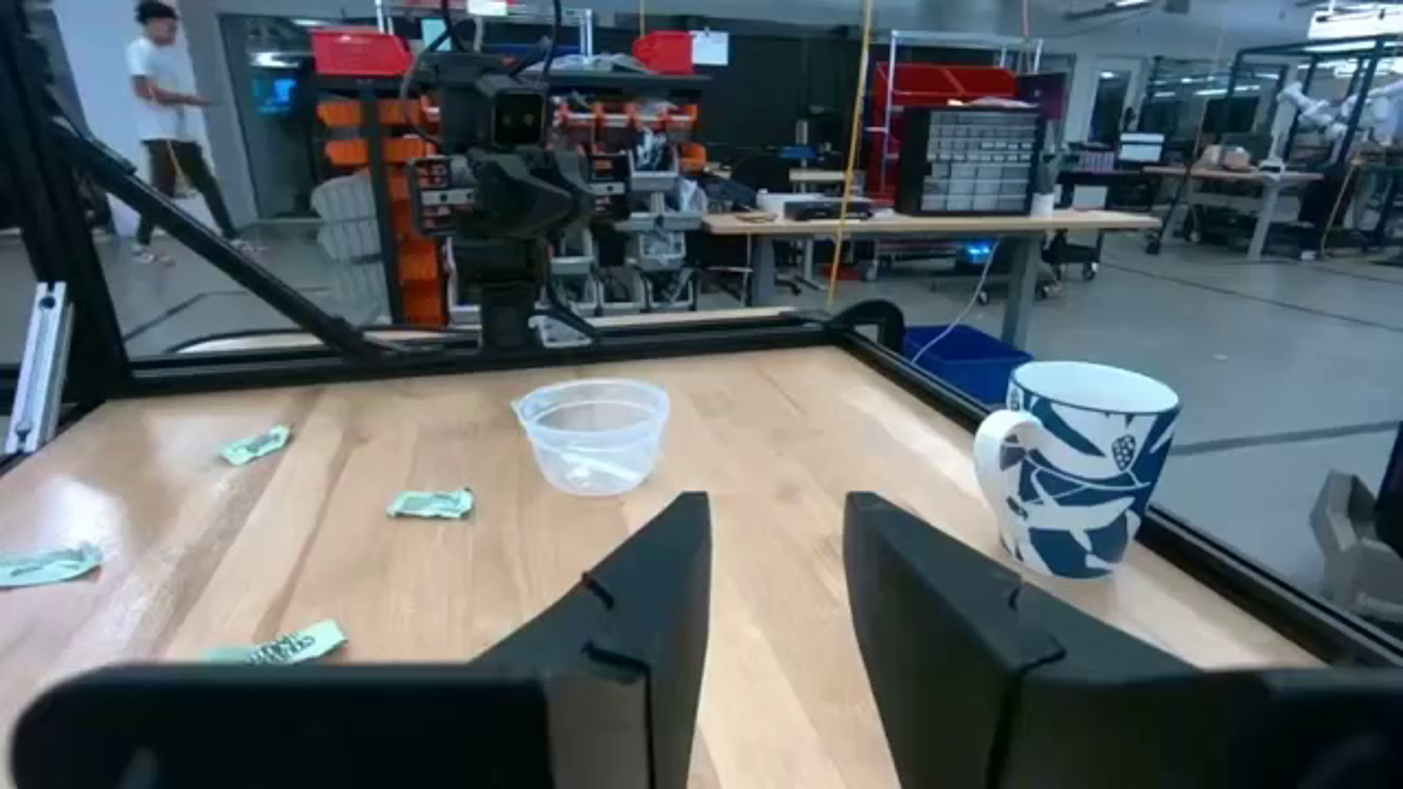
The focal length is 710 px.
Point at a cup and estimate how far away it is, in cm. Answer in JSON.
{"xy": [1075, 446], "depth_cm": 36.3}
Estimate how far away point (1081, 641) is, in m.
0.062
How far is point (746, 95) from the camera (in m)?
3.980
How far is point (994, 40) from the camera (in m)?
4.419
